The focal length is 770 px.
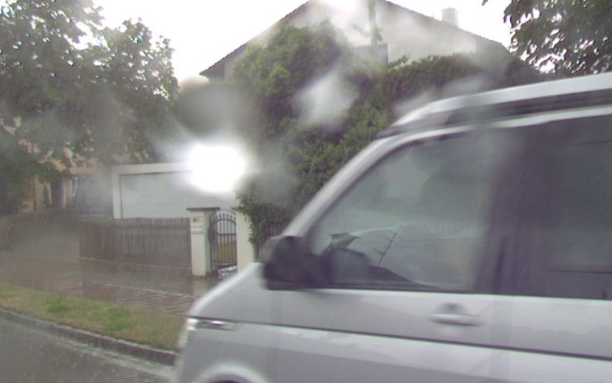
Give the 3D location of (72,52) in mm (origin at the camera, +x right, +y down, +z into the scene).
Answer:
(-8920, -5172, 30773)

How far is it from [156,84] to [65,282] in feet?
59.7

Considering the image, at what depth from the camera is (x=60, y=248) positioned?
2718 centimetres

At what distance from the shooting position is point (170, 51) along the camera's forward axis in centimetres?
3355

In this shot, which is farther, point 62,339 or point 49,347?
point 62,339

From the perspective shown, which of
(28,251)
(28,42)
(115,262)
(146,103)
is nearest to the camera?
(115,262)

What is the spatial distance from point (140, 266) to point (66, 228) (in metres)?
12.5

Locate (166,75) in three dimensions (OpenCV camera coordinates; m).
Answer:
(-5.80, -4.74, 33.19)

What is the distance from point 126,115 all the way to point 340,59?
1944 cm

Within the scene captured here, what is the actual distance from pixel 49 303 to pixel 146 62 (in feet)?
70.8

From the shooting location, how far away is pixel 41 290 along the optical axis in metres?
14.3

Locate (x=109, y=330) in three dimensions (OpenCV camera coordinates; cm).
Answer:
(-242, 169, 979)

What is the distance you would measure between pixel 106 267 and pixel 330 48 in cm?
822

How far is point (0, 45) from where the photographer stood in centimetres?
3007

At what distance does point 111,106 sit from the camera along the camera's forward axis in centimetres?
3351

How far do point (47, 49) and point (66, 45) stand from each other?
18.2ft

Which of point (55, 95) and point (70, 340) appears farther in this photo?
point (55, 95)

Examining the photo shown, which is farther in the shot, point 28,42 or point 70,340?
point 28,42

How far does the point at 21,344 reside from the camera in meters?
9.63

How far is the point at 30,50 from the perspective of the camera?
111 feet

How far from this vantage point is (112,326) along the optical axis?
10138 millimetres

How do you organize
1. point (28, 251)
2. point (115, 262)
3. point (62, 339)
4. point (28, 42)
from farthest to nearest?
point (28, 42) → point (28, 251) → point (115, 262) → point (62, 339)

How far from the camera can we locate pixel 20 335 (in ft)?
34.7
